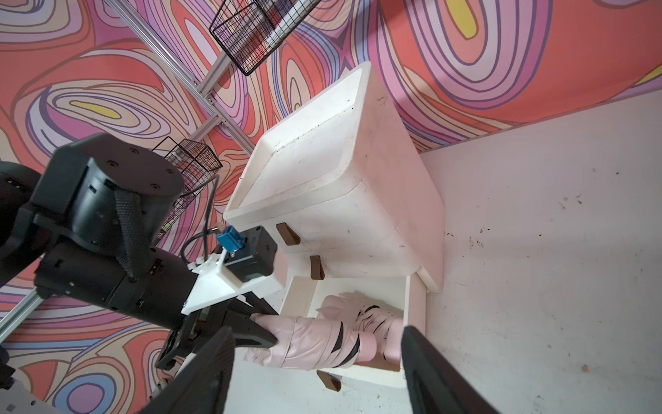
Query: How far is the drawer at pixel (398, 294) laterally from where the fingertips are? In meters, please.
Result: 0.130 meters right
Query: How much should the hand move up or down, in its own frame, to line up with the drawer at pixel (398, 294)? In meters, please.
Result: 0.208 meters down
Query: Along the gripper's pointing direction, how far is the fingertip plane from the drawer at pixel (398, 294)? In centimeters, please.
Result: ~22.5 centimeters
